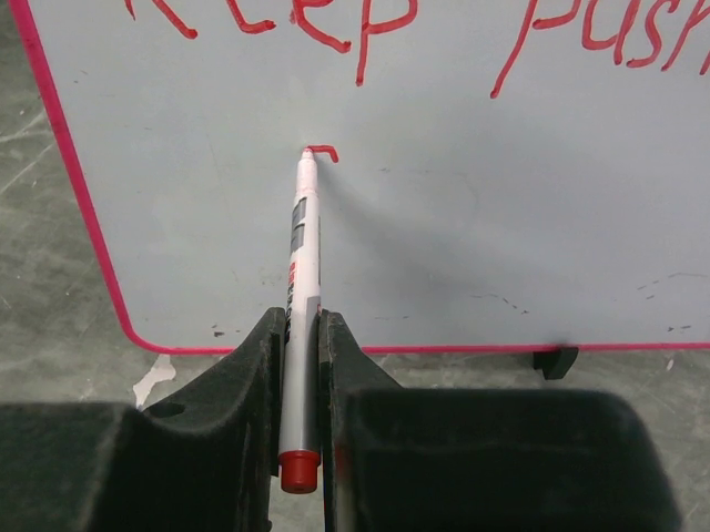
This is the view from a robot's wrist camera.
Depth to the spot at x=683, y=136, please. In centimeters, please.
around 21.3 centimeters
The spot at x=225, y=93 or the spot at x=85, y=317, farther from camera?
the spot at x=85, y=317
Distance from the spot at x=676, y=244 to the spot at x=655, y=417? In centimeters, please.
around 16.4 centimeters
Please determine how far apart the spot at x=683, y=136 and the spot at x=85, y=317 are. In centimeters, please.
around 33.8 centimeters
